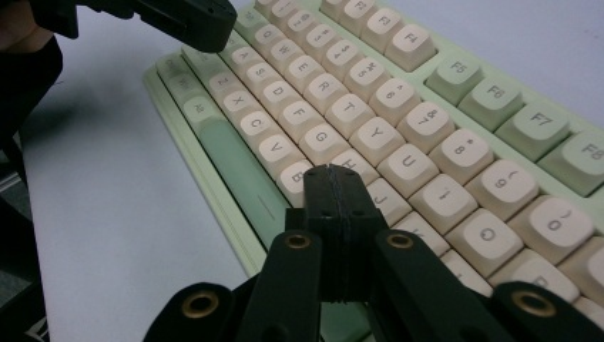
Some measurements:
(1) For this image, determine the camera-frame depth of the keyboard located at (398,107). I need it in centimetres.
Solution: 13 centimetres
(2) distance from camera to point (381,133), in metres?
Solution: 0.13 metres
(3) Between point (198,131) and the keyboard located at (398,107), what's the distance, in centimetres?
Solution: 10 centimetres
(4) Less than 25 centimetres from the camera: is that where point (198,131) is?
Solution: Yes
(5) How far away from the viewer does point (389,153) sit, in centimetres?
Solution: 13 centimetres
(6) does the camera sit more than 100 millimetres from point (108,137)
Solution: Yes
